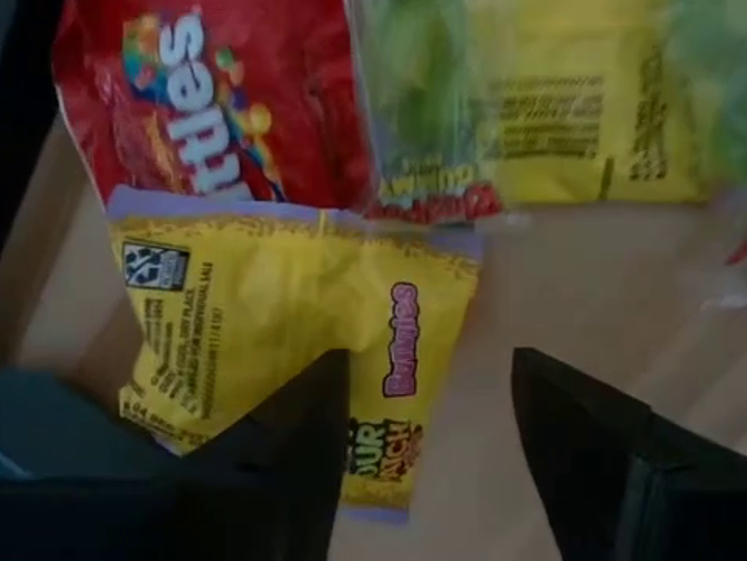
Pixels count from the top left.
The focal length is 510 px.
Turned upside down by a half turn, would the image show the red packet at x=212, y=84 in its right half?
yes
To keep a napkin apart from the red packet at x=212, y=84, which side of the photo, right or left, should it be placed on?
right
